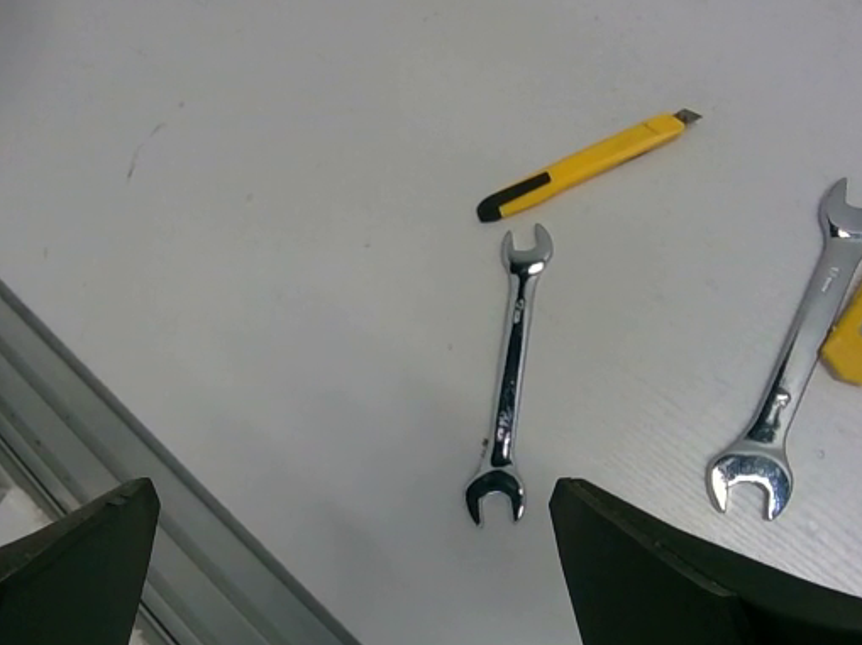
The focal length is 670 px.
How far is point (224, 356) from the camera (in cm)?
38.8
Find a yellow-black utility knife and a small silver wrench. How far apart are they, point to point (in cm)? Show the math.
Yellow-black utility knife: pixel (659, 131), depth ≈ 32.0 cm
Small silver wrench: pixel (497, 478), depth ≈ 31.9 cm
Gap across the image ≈ 18.6 cm
Depth gap = 32.0 - 31.9 = 0.1 cm
Straight-line distance = √(gap across the image² + depth gap²) = √(18.6² + 0.1²) = 18.6 cm
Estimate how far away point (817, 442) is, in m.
0.278
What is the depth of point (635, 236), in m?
0.320
